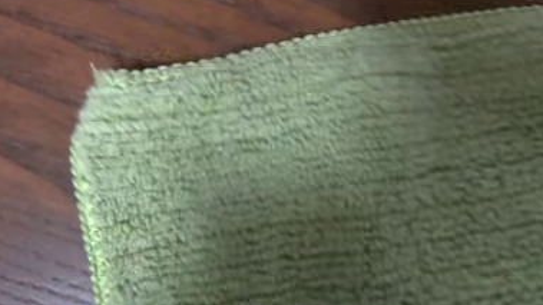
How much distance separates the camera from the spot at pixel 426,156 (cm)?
Relative to the camera, the spot at pixel 426,156 sits at a depth of 11.2 centimeters.
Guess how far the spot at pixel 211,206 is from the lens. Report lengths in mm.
From the lens, the spot at pixel 211,206 is about 109 millimeters away.
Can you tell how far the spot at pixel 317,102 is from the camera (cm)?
The spot at pixel 317,102 has a depth from the camera of 11.3 centimeters.
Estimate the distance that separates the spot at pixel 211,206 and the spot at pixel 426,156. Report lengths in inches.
The estimated distance from the spot at pixel 426,156 to the spot at pixel 211,206 is 2.1 inches.
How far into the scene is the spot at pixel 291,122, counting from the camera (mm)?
The range from the camera to the spot at pixel 291,122 is 112 millimeters.
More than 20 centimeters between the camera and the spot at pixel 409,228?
No.
